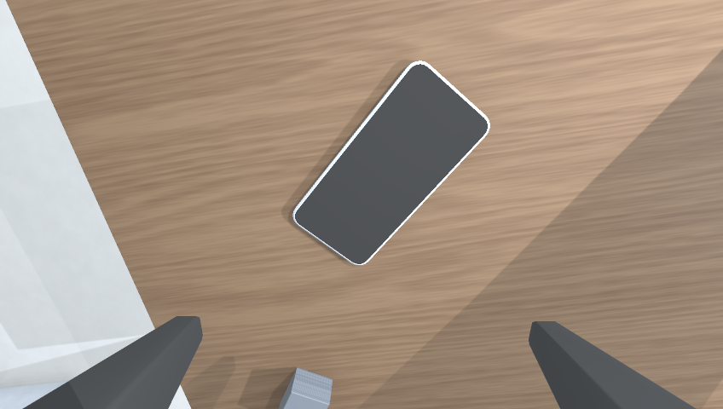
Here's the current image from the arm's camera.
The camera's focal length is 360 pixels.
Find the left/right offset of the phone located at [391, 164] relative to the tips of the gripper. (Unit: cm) Right by 2.0 cm
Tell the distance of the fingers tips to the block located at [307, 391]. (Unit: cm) 27.1 cm
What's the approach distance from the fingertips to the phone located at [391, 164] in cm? 17.6 cm
